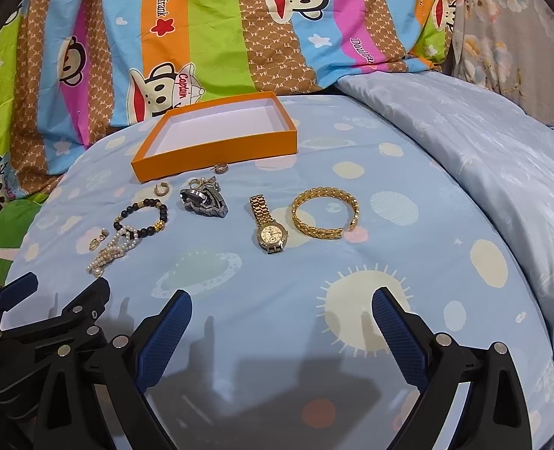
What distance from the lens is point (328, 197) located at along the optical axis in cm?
21.6

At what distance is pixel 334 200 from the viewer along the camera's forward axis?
0.696 feet

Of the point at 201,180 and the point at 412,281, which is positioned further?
the point at 201,180

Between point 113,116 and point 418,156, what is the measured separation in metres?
0.695

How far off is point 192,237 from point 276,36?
1.910 feet

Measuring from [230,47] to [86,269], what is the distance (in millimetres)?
574

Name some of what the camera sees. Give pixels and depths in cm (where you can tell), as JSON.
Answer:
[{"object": "empty orange box", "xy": [214, 153], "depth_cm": 25.6}, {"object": "dark grey watch", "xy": [204, 202], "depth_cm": 20.9}, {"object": "plain pale blue duvet", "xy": [506, 172]}, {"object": "gold watch", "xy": [269, 227], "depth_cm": 18.3}, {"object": "black bead bracelet", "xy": [140, 218]}, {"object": "gold bangle", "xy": [325, 212]}]

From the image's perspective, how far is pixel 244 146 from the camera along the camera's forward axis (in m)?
0.256

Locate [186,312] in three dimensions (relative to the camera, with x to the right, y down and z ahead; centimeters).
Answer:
(-4.6, 4.4, 10.6)

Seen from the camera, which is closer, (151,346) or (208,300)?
(151,346)

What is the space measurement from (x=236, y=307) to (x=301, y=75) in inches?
20.15

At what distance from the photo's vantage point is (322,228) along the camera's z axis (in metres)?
0.190

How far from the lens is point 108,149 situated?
1.201 ft

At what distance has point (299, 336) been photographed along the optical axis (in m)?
0.132

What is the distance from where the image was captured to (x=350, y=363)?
117 millimetres

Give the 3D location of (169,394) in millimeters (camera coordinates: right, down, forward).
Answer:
(-69, 106, 106)

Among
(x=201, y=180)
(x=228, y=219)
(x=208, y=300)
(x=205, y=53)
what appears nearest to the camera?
(x=208, y=300)

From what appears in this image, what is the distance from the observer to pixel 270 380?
0.114 metres
